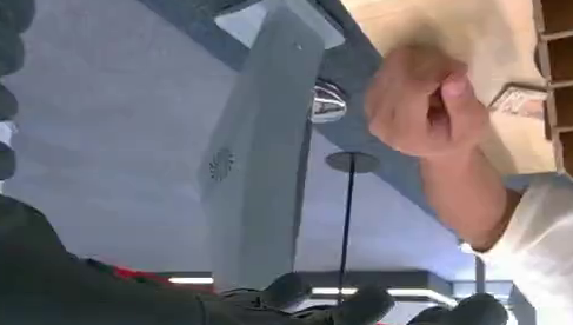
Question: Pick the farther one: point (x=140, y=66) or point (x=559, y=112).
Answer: point (x=140, y=66)

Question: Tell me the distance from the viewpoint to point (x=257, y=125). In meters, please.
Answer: around 1.38 m

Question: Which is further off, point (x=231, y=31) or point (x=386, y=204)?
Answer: point (x=386, y=204)

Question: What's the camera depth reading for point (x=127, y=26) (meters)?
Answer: around 1.81 m

